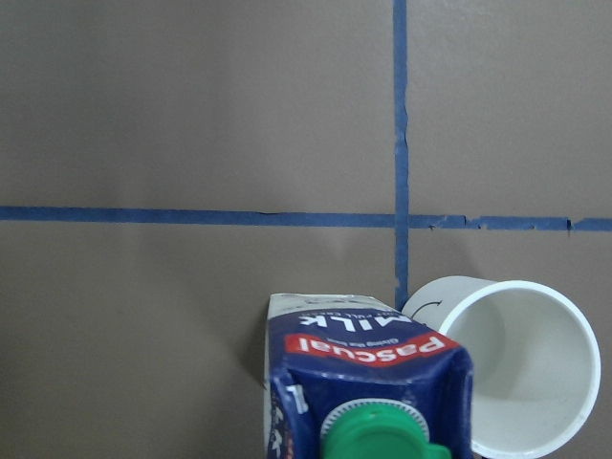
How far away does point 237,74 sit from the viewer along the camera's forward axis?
31.7 centimetres

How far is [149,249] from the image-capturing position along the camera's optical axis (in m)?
0.311

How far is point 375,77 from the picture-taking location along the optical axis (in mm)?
323

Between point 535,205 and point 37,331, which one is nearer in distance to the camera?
point 37,331

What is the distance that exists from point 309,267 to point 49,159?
196 millimetres

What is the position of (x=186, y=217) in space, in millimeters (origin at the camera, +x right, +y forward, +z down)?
(-84, 313, -10)

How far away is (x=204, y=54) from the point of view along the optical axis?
0.316 metres

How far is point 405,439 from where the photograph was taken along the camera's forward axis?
13.4 centimetres

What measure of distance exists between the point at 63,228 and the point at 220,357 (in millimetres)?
141

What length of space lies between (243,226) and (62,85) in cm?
15.9

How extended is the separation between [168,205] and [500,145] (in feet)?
0.800

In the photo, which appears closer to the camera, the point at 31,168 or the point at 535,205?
the point at 31,168

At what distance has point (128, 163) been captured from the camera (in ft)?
1.021

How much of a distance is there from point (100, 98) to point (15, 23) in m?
0.079

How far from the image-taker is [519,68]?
329mm

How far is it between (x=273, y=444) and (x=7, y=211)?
0.262 metres

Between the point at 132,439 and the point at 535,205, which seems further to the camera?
the point at 535,205

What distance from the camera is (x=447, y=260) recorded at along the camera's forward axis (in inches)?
12.72

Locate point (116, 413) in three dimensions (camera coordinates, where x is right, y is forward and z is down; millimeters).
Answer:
(-131, 307, 125)

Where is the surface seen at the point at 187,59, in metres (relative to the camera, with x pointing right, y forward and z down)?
(-0.084, 0.315, -0.122)

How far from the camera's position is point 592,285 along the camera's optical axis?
32.9 centimetres
